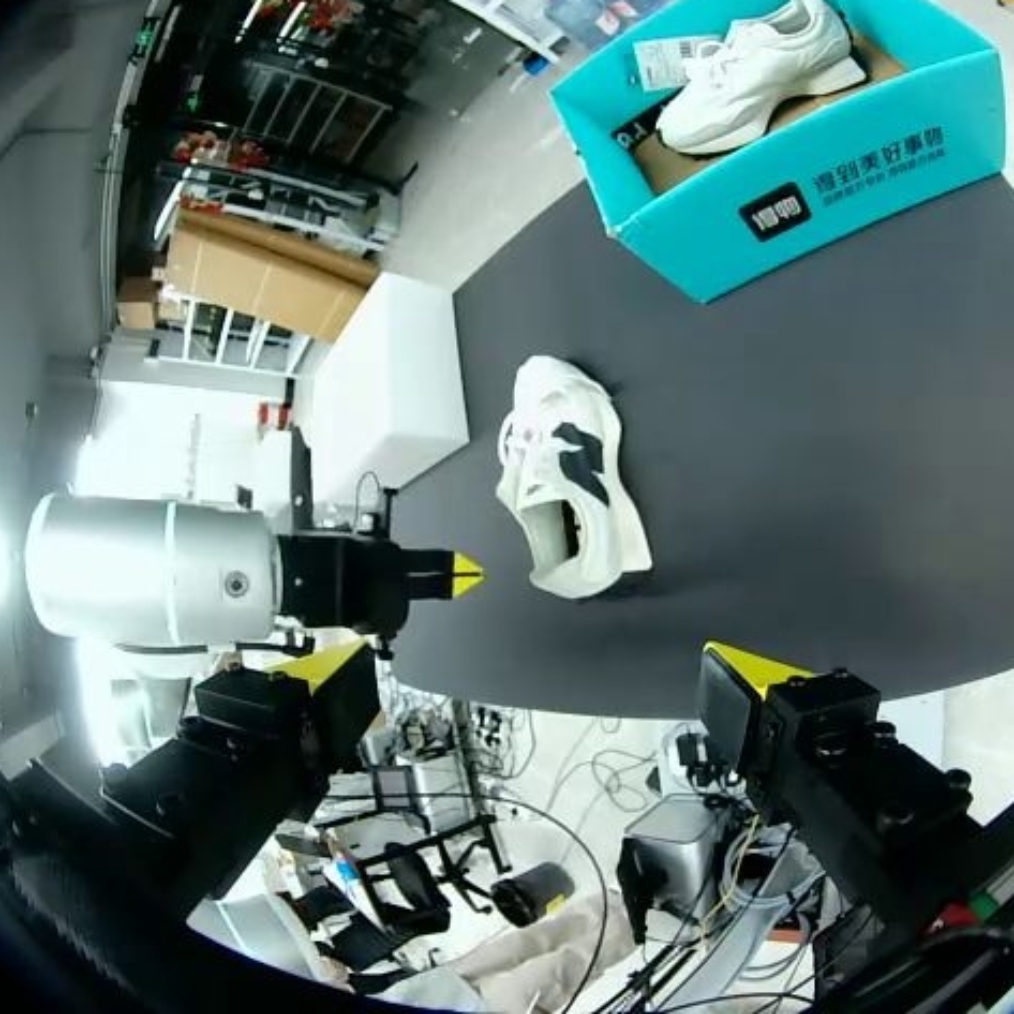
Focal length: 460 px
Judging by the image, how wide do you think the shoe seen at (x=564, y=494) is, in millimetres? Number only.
131
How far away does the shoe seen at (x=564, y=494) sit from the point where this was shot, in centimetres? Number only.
43.2
